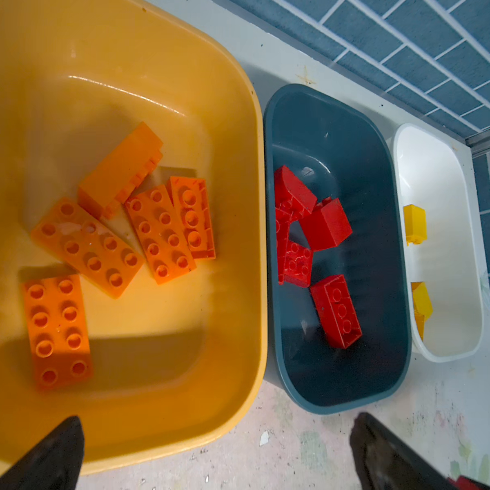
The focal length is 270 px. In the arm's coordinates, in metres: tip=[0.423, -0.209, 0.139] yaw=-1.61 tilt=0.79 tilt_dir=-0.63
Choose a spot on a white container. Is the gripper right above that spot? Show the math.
White container: at (429, 172)
Where the gripper would land: (131, 366)
Gap right in the image ≈ 0.371 m
Gap up in the image ≈ 0.209 m
Image right, in the arm's axes = (cos(yaw), sin(yaw)) = (cos(-1.61), sin(-1.61)) = (-0.039, -0.999)
Image up, in the arm's axes = (-sin(yaw), cos(yaw)) = (0.999, -0.039)
Move = gap right × image right + gap up × image up = 0.371 × (-0.039, -0.999) + 0.209 × (0.999, -0.039) = (0.194, -0.379) m
Target = tip + move = (0.423, -0.209) + (0.194, -0.379) = (0.617, -0.588) m
Distance to move = √(0.194² + (-0.379)²) = 0.426 m
Lined up (within 0.02 m)? 0.426 ≥ 0.02, so no
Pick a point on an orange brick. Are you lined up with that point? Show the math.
Orange brick: at (53, 297)
Where the gripper would land: (131, 366)
Gap right in the image ≈ -0.052 m
Gap up in the image ≈ 0.045 m
Image right, in the arm's axes = (cos(yaw), sin(yaw)) = (cos(-1.61), sin(-1.61)) = (-0.039, -0.999)
Image up, in the arm's axes = (-sin(yaw), cos(yaw)) = (0.999, -0.039)
Move = gap right × image right + gap up × image up = -0.052 × (-0.039, -0.999) + 0.045 × (0.999, -0.039) = (0.047, 0.050) m
Target = tip + move = (0.423, -0.209) + (0.047, 0.050) = (0.470, -0.159) m
Distance to move = √(0.047² + 0.050²) = 0.069 m
Lined up (within 0.02 m)? 0.069 ≥ 0.02, so no
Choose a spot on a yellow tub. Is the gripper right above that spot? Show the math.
Yellow tub: at (78, 68)
Where the gripper would land: (131, 366)
Gap right in the image ≈ -0.050 m
Gap up in the image ≈ 0.198 m
Image right, in the arm's axes = (cos(yaw), sin(yaw)) = (cos(-1.61), sin(-1.61)) = (-0.039, -0.999)
Image up, in the arm's axes = (-sin(yaw), cos(yaw)) = (0.999, -0.039)
Move = gap right × image right + gap up × image up = -0.050 × (-0.039, -0.999) + 0.198 × (0.999, -0.039) = (0.200, 0.042) m
Target = tip + move = (0.423, -0.209) + (0.200, 0.042) = (0.623, -0.167) m
Distance to move = √(0.200² + 0.042²) = 0.204 m
Lined up (within 0.02 m)? 0.204 ≥ 0.02, so no
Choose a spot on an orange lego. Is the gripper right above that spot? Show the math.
Orange lego: at (75, 237)
Where the gripper would land: (131, 366)
Gap right in the image ≈ -0.043 m
Gap up in the image ≈ 0.079 m
Image right, in the arm's axes = (cos(yaw), sin(yaw)) = (cos(-1.61), sin(-1.61)) = (-0.039, -0.999)
Image up, in the arm's axes = (-sin(yaw), cos(yaw)) = (0.999, -0.039)
Move = gap right × image right + gap up × image up = -0.043 × (-0.039, -0.999) + 0.079 × (0.999, -0.039) = (0.081, 0.040) m
Target = tip + move = (0.423, -0.209) + (0.081, 0.040) = (0.504, -0.169) m
Distance to move = √(0.081² + 0.040²) = 0.090 m
Lined up (within 0.02 m)? 0.090 ≥ 0.02, so no
